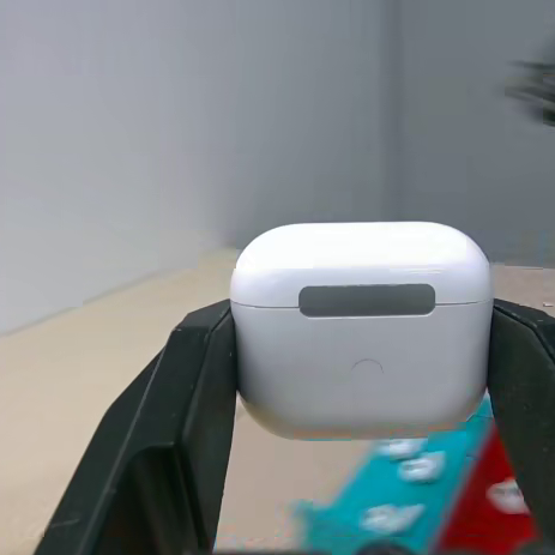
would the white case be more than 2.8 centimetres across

Yes.

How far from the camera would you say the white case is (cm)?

8.4

